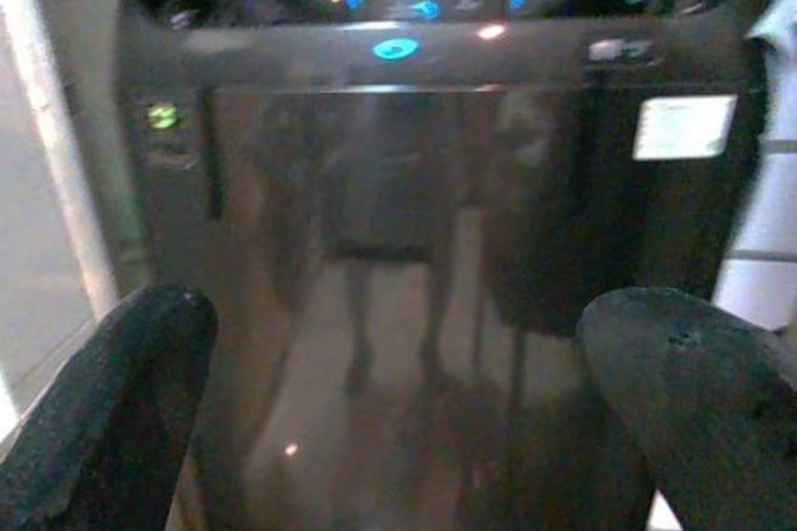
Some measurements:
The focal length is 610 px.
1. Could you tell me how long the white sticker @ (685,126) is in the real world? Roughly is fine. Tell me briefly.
66 mm end to end.
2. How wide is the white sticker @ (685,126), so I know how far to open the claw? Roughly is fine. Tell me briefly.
47 mm, roughly.
